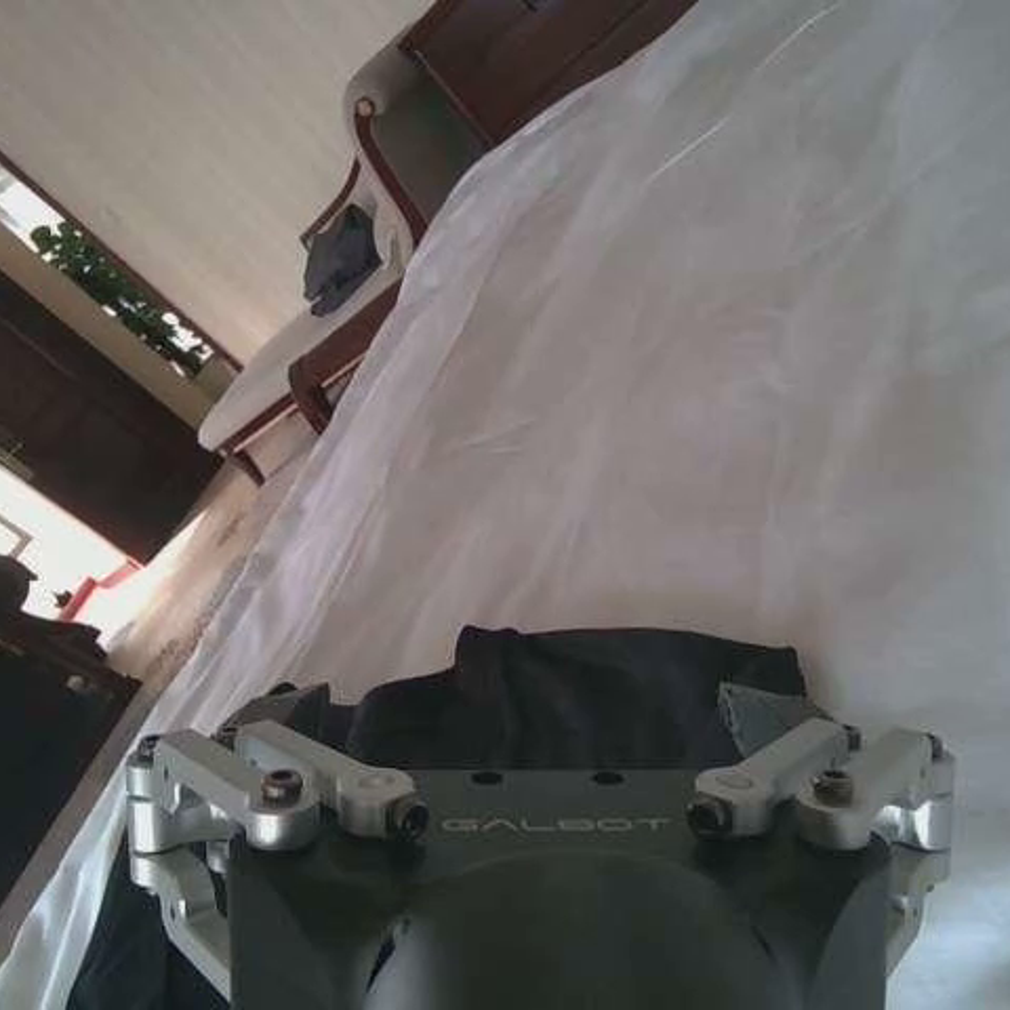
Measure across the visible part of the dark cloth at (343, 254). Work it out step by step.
True span ≈ 38.3 cm
Edges: (305, 293), (372, 226)
Span in the image = sqrt((372 - 305)^2 + (293 - 226)^2) = 95 px
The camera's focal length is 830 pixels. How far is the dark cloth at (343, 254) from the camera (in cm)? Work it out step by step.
Distance = focal length * true span / span in the image = 830 * 38.3 / 95 = 334.6 cm
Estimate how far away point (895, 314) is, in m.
0.333
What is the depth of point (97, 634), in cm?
378.6
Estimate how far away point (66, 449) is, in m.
4.571
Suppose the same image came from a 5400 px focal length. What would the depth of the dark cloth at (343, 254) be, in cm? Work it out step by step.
Distance = focal length * true span / span in the image = 5400 * 38.3 / 95 = 2177.1 cm
